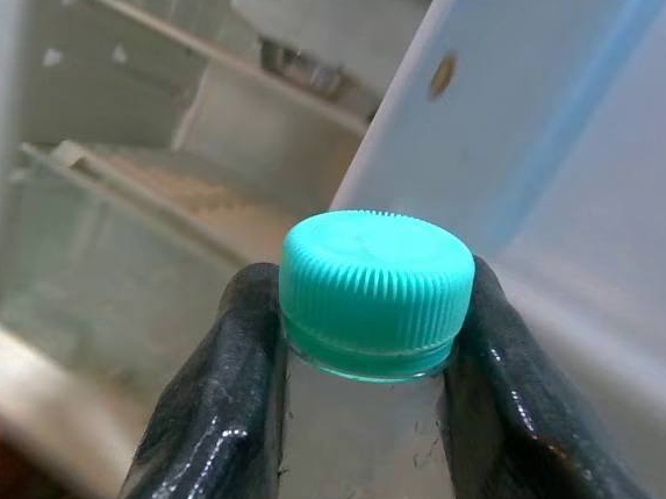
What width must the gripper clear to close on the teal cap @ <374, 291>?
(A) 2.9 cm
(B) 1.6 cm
A
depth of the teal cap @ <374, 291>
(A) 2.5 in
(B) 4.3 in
A
